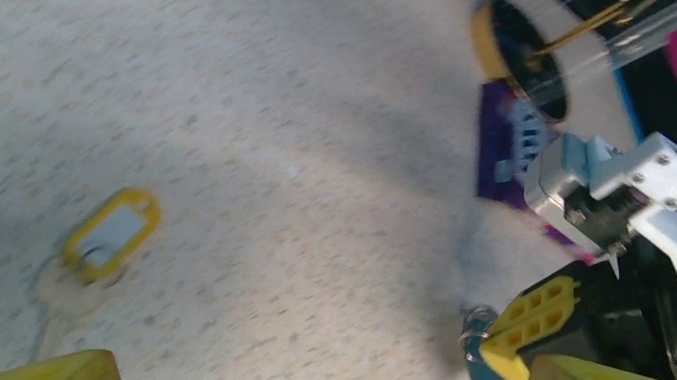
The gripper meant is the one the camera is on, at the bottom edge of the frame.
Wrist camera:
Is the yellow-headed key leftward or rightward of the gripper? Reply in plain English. For the yellow-headed key, it's left.
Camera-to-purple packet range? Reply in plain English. It's roughly 40.3 cm from the lens.
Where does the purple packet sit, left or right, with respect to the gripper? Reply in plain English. Right.
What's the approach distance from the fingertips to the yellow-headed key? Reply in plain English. 10.2 cm or so.
